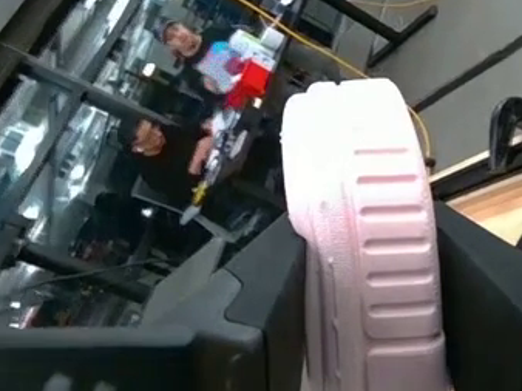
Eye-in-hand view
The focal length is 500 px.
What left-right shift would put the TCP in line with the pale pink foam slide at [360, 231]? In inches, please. left by 0.2
